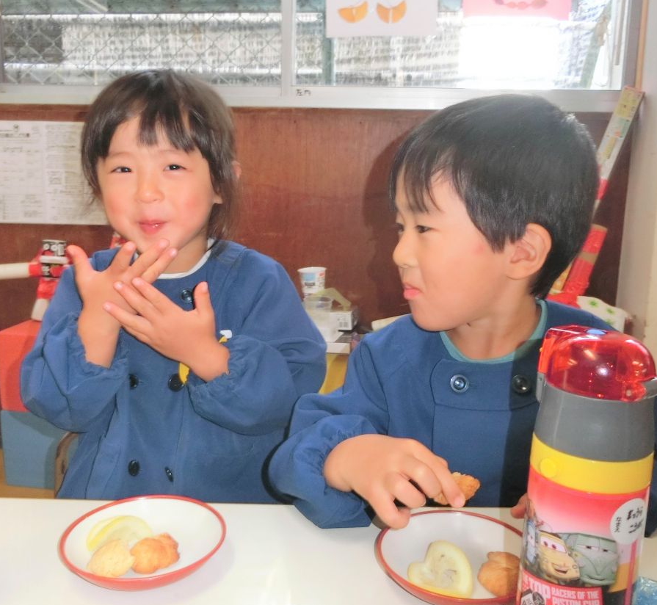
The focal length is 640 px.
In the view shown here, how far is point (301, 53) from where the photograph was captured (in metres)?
2.26

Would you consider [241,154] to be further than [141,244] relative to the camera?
Yes

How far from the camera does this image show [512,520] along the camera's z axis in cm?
72

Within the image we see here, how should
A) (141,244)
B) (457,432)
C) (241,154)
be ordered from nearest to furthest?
(457,432) → (141,244) → (241,154)

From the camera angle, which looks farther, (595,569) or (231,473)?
(231,473)

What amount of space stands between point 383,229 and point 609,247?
2.48 feet

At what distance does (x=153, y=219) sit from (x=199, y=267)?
149mm

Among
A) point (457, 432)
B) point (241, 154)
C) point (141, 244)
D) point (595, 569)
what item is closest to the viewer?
point (595, 569)

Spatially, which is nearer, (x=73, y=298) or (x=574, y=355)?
(x=574, y=355)

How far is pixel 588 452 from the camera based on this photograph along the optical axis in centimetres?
39

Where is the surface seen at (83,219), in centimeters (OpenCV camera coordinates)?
(-89, -30, 232)

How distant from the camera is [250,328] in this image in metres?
1.08

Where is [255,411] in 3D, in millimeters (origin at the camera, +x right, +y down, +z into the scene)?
(-110, 166, 967)

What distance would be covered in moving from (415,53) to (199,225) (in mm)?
1456

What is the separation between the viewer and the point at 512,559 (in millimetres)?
602

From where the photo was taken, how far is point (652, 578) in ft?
1.99

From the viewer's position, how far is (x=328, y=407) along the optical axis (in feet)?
2.80

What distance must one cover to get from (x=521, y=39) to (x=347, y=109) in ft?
2.13

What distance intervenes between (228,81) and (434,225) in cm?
176

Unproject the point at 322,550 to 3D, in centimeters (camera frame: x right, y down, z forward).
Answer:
(-1, 26, 66)

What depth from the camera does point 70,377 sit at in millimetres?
950

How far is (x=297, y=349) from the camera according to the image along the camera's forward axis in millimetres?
1089

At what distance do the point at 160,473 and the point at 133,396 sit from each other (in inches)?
5.5
